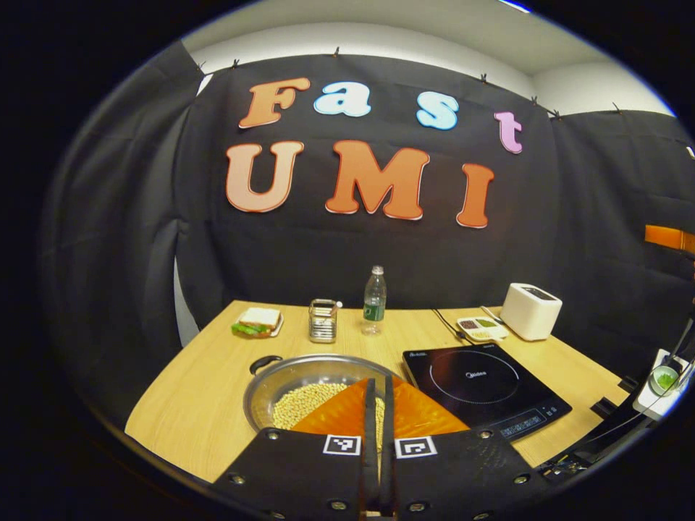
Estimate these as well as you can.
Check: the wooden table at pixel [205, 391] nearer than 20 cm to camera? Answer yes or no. No.
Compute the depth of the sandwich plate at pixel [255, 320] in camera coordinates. 60.1 cm.
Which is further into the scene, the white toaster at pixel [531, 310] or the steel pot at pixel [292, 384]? The white toaster.
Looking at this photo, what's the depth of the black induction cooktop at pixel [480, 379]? 36.3 cm.
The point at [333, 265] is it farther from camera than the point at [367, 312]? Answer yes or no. Yes.
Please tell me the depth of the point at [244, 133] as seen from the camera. 72.9 cm.
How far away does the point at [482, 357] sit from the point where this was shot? 44.2 cm.
